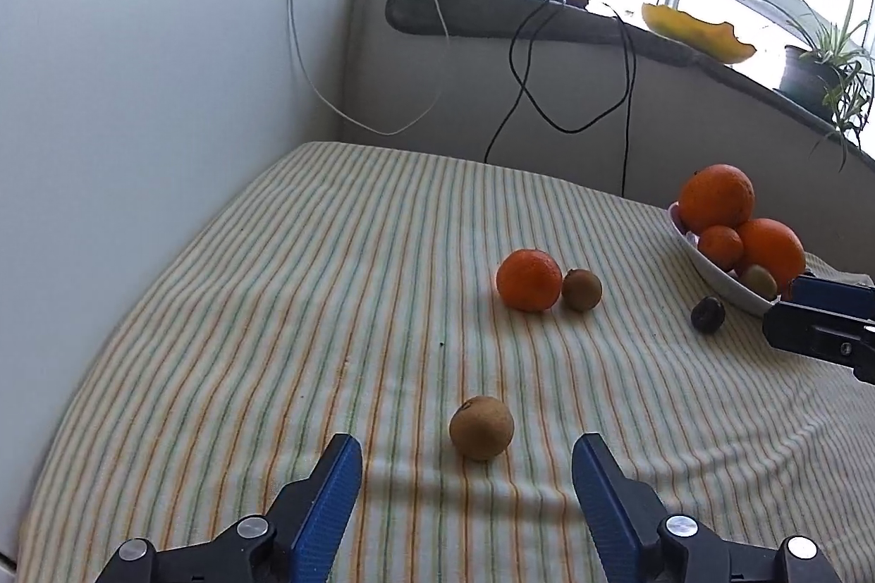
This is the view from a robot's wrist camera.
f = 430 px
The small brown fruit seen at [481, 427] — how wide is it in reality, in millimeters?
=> 26 mm.
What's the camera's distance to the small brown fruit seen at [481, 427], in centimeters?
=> 15.7 cm.
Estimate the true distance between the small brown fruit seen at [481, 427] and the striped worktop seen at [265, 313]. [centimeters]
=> 12.9 cm.
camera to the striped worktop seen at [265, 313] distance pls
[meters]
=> 0.208 m.
